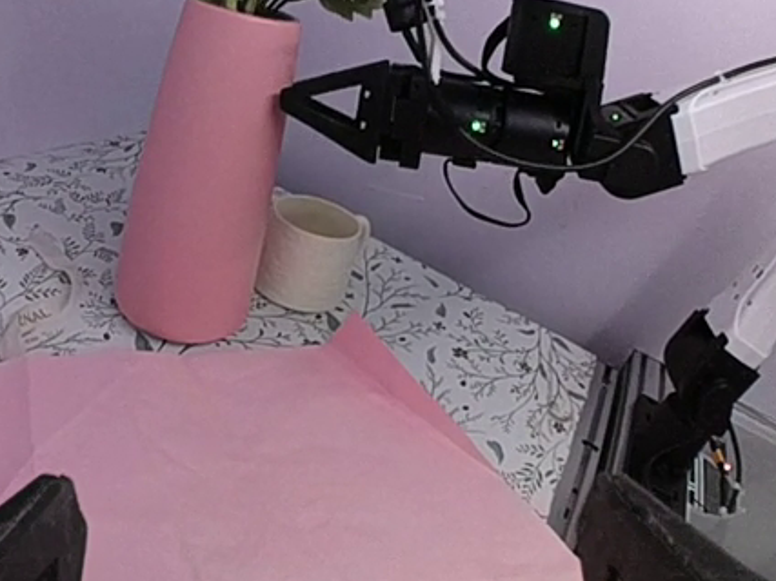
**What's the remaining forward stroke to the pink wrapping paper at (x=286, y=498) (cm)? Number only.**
20

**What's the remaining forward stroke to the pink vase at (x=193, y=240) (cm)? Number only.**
34

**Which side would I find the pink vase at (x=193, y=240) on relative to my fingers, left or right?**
left

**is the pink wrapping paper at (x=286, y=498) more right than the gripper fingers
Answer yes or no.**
No.

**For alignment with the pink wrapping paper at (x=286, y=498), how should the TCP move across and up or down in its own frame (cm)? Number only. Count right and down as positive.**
(-3, 26)

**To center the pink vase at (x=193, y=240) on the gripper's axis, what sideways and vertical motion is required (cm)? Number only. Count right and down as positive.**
(-10, 13)

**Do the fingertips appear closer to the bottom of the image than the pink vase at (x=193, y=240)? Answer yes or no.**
Yes.

